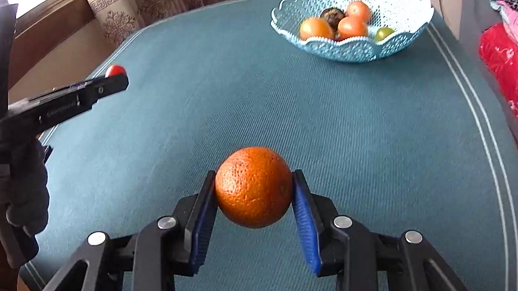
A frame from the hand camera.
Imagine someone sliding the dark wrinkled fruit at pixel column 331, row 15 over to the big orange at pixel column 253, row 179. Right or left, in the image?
left
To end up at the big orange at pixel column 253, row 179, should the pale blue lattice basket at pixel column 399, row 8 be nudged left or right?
left
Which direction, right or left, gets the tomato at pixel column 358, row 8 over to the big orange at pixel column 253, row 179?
left
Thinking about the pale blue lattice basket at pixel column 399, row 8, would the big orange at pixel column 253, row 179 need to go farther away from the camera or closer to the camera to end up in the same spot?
farther
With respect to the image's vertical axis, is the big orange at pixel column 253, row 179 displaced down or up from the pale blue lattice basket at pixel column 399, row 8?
down
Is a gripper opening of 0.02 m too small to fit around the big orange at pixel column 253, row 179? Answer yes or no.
Yes
